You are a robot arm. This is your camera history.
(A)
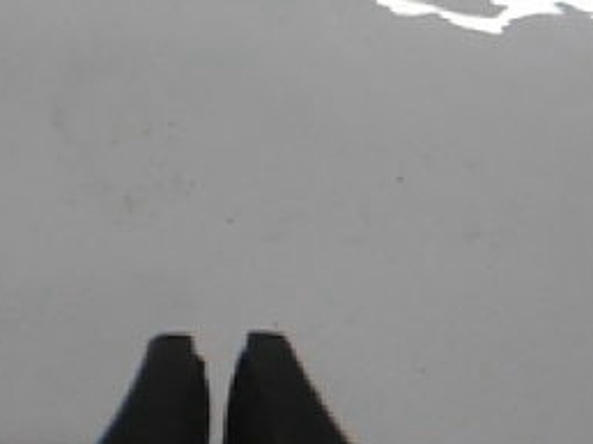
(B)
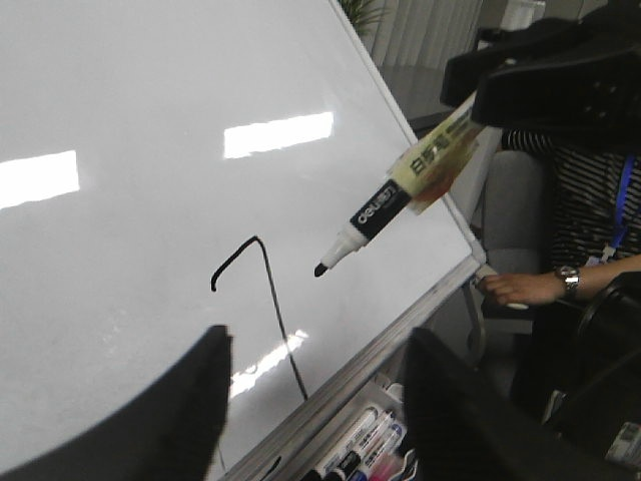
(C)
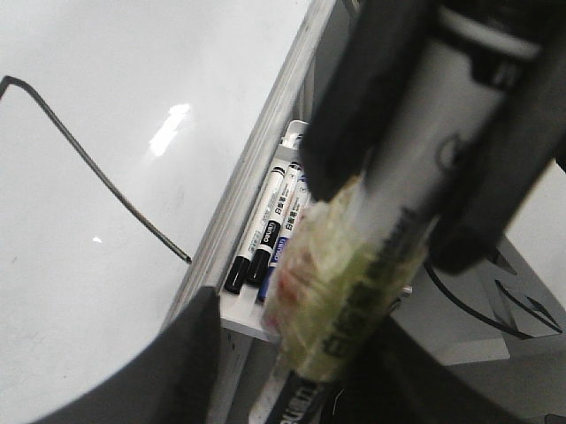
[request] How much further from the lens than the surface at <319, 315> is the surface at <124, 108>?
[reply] By about 14.2 cm.
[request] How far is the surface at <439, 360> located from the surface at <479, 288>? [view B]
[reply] Around 96.8 cm.
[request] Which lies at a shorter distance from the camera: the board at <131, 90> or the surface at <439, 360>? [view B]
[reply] The surface at <439, 360> is closer.
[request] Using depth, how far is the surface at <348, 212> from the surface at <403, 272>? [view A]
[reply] The distance is about 1.2 cm.
